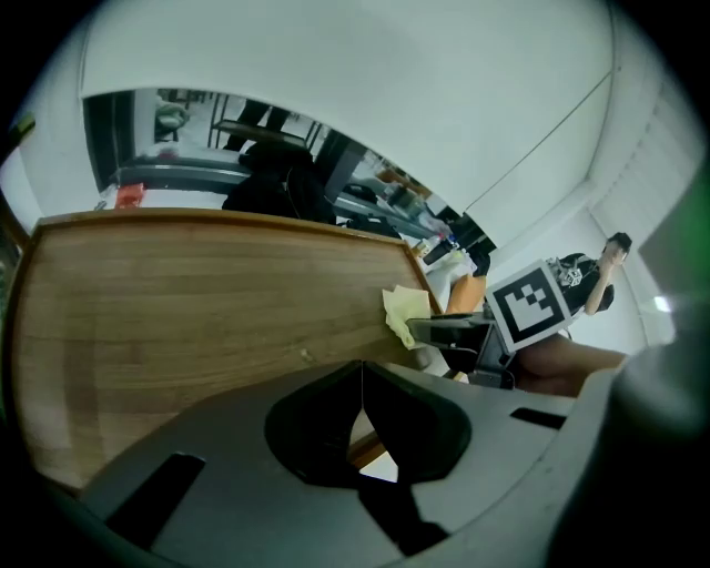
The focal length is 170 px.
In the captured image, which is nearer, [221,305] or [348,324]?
[221,305]

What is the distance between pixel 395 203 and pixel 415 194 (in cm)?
20.7

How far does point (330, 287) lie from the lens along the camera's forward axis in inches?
8.34

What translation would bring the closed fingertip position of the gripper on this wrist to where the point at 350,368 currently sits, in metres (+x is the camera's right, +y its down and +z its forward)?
(-0.013, -0.001, -0.015)

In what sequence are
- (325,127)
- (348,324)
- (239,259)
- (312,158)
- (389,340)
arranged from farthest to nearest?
(325,127)
(312,158)
(389,340)
(348,324)
(239,259)

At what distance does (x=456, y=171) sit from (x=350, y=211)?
1.825 feet

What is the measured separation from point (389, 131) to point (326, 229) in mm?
470

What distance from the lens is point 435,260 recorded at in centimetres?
106.0

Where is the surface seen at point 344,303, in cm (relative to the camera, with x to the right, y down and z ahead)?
(-1.9, 2.8, 21.3)

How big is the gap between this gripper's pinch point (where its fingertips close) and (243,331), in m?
0.117

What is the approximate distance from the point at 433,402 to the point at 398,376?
2.5cm

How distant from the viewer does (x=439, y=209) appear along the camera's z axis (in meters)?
3.539

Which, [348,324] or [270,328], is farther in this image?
[348,324]

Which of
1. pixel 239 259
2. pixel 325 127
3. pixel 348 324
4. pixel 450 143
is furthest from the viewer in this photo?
pixel 325 127

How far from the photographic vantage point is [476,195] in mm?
834

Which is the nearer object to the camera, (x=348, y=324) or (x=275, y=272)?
(x=275, y=272)

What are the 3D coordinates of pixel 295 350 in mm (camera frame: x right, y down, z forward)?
(-63, 68, 154)

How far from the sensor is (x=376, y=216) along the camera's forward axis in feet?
2.802

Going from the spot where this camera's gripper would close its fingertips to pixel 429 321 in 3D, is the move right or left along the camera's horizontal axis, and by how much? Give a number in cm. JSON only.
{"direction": "right", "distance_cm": 8.4}

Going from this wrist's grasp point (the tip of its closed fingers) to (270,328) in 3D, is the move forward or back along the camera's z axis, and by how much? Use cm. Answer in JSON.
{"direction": "forward", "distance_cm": 3.9}

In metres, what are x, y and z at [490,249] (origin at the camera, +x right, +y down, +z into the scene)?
(1.997, -0.499, 2.133)

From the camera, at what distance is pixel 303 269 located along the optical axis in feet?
0.661

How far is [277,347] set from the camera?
14.5 cm

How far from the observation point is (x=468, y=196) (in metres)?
0.827

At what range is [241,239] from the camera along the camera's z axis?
16.9 centimetres

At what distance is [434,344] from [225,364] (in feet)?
0.735

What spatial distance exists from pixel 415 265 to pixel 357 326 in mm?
204
